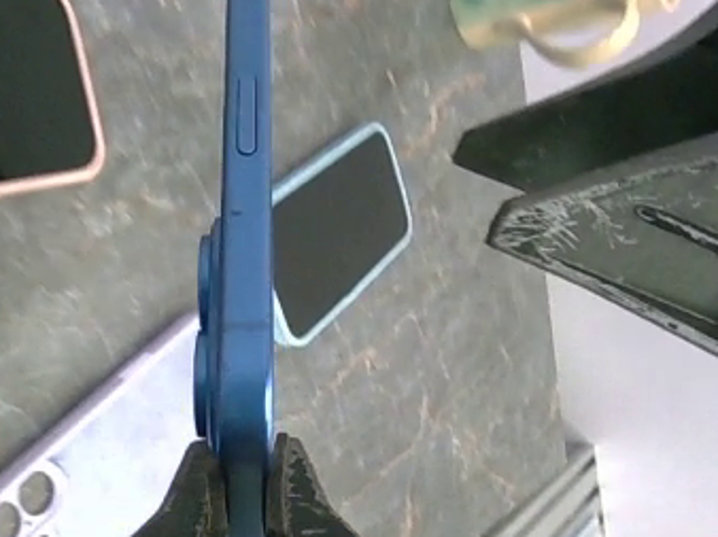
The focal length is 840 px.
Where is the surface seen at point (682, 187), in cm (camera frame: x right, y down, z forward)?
(7.9, -1.9, 21.8)

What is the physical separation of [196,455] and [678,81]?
22.3 cm

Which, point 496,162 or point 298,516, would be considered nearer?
point 298,516

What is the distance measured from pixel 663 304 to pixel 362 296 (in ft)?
0.917

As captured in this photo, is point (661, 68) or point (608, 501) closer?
point (661, 68)

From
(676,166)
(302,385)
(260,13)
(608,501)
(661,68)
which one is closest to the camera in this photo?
(260,13)

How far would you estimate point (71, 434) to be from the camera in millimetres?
300

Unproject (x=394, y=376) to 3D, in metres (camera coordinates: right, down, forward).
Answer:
(0.021, 0.068, 0.519)

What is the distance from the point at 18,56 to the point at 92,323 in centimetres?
10.4

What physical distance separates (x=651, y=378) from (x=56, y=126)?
62.0 cm

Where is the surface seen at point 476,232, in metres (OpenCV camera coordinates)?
(0.085, -0.025, 0.640)

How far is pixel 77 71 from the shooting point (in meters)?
0.319

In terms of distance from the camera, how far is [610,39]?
22.22 inches

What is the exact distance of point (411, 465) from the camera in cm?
52.7

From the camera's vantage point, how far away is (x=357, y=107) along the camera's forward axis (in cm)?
51.3

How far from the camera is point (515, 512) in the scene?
657mm

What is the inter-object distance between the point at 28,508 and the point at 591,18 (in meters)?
0.479

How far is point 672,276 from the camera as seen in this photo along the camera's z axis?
227 millimetres

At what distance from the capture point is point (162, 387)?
349 millimetres

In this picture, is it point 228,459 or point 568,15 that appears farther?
point 568,15

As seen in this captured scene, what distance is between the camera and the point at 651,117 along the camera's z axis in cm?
29.4

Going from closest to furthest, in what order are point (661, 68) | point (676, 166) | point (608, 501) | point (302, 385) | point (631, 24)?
1. point (676, 166)
2. point (661, 68)
3. point (302, 385)
4. point (631, 24)
5. point (608, 501)

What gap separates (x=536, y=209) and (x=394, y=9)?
0.378 m
